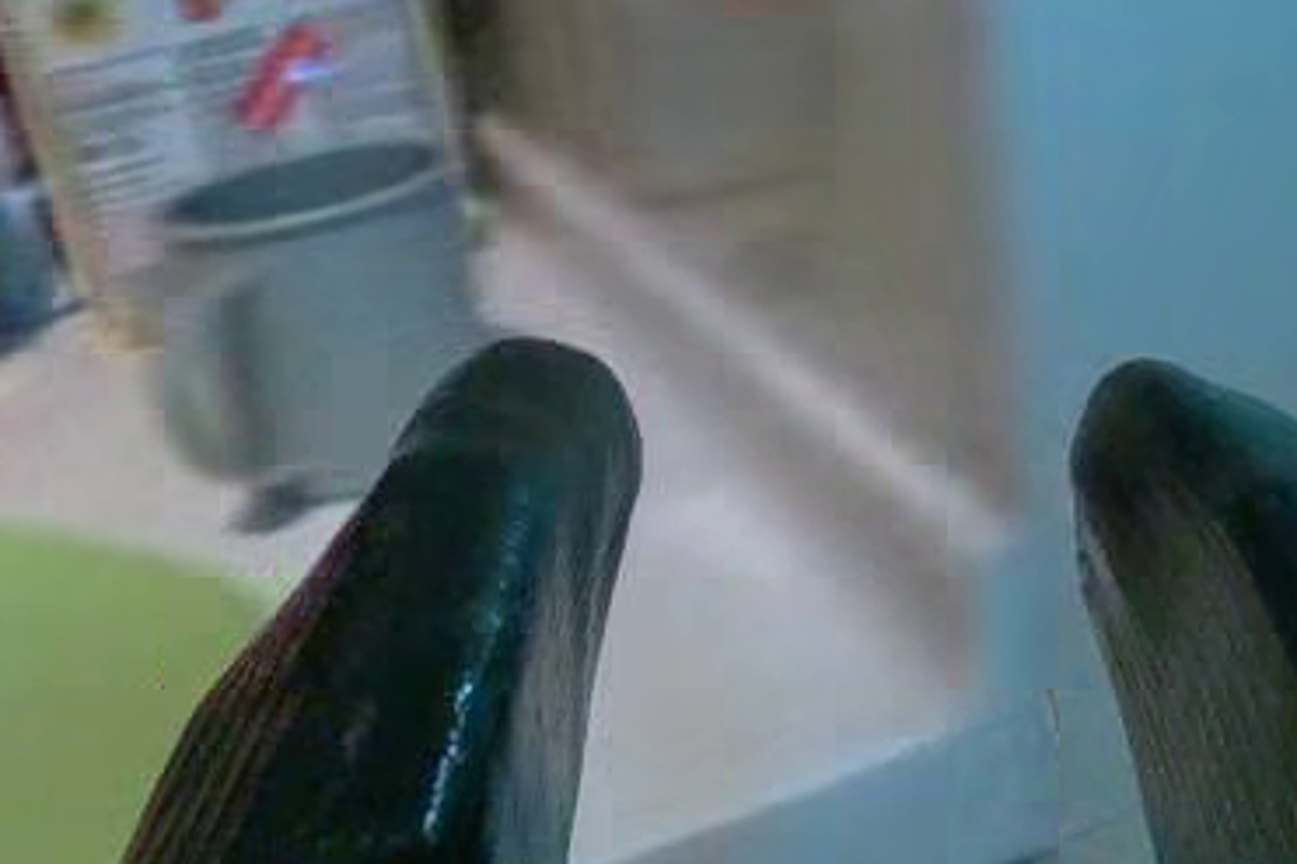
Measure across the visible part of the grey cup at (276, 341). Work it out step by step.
Physical size ~ 8.3 cm
Opposite edges: (159, 371), (471, 293)
Size in the image = sqrt((471 - 159)**2 + (371 - 293)**2) = 322 px
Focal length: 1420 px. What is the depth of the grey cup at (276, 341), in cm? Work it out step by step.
Depth = focal length * physical size / size in the image = 1420 * 8.3 / 322 = 36.6 cm
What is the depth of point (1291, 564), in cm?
7.0
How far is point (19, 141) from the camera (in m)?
0.556
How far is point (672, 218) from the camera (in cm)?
40.2
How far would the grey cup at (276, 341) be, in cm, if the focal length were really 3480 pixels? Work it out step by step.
Depth = focal length * physical size / size in the image = 3480 * 8.3 / 322 = 89.7 cm
